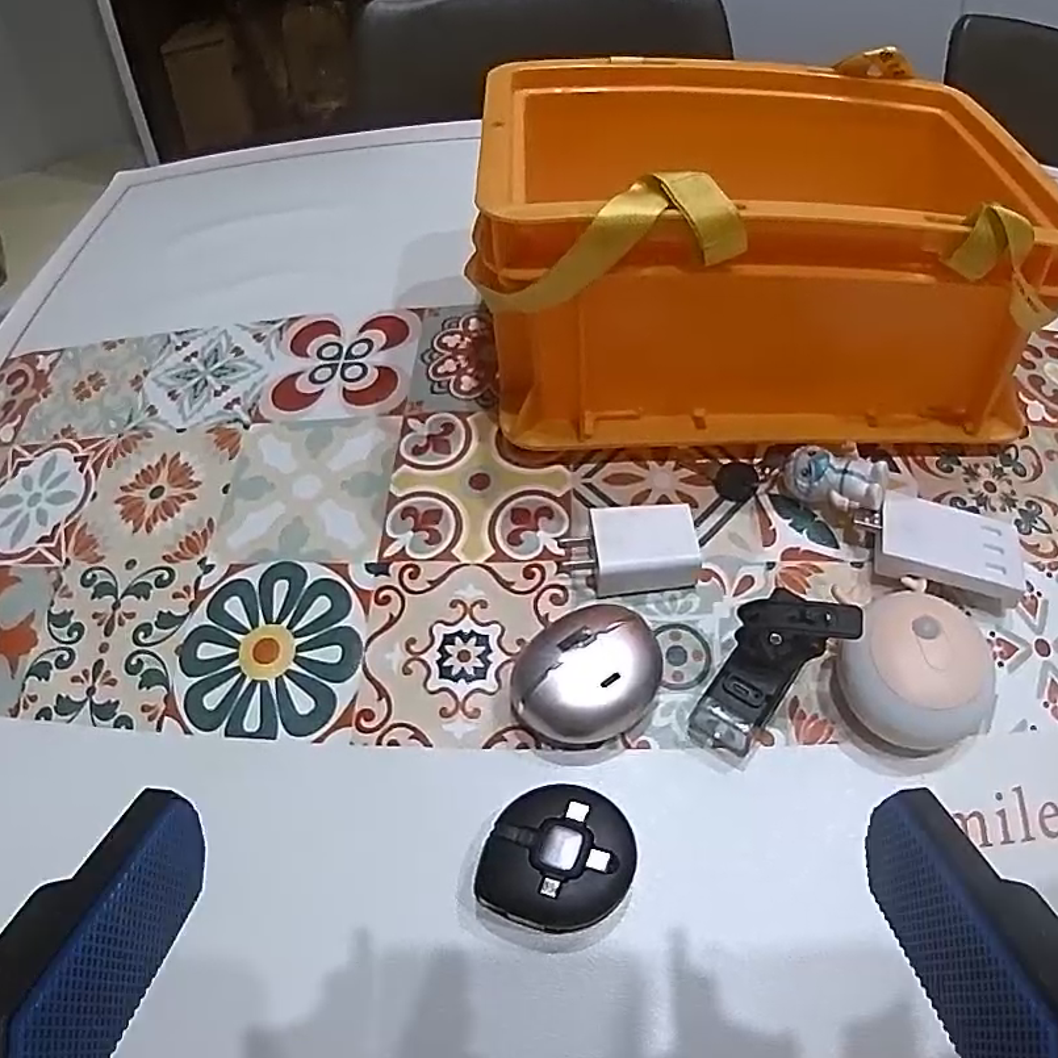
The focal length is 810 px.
Q: Estimate the black round gadget near (555, 864)'s real width, not how big it looks in the image. Give it in millimeters.
A: 54
Q: Which is the more faraway one, the white charger near (643, 548) or the black round gadget near (555, 864)?
A: white charger
Q: How much distance separates the camera from the orange crate, in millimeters?
A: 349
